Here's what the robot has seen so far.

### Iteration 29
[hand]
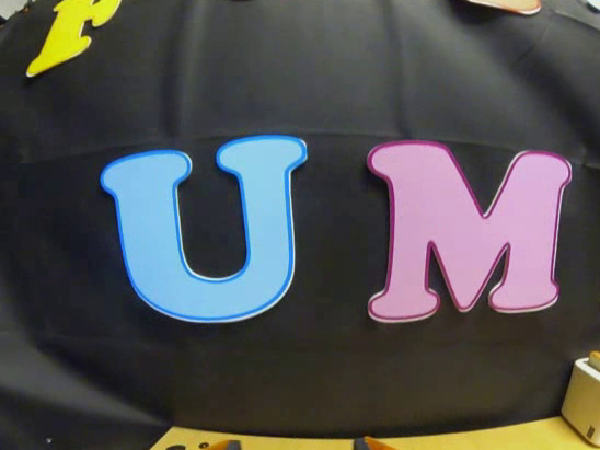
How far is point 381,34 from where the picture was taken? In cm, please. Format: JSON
{"answer_cm": 47.6}

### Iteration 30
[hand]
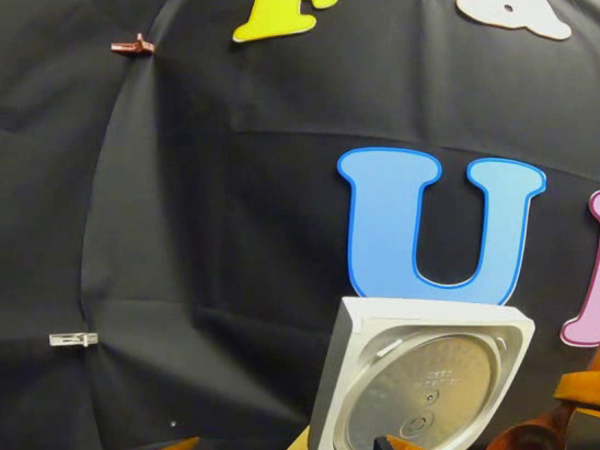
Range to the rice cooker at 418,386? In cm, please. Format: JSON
{"answer_cm": 29.2}
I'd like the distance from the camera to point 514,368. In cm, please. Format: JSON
{"answer_cm": 31.8}
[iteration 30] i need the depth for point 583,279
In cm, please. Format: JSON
{"answer_cm": 43.5}
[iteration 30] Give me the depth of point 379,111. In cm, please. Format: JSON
{"answer_cm": 55.4}

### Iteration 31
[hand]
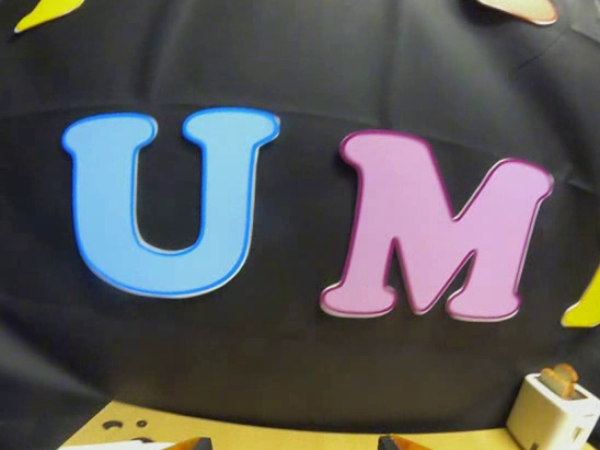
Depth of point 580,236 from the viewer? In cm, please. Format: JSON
{"answer_cm": 47.1}
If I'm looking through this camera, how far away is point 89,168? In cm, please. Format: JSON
{"answer_cm": 46.8}
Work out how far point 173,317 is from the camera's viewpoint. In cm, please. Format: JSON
{"answer_cm": 52.1}
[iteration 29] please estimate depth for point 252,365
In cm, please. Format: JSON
{"answer_cm": 56.0}
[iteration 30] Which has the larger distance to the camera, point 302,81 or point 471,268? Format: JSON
{"answer": "point 302,81"}
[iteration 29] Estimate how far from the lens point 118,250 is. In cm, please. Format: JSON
{"answer_cm": 53.7}
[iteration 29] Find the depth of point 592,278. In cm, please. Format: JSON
{"answer_cm": 46.6}
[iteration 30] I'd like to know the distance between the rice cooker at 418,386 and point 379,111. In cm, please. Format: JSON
{"answer_cm": 47.6}
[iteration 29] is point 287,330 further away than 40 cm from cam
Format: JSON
{"answer": true}
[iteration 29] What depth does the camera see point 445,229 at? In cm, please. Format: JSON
{"answer_cm": 48.9}
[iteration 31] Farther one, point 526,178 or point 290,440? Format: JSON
{"answer": "point 290,440"}
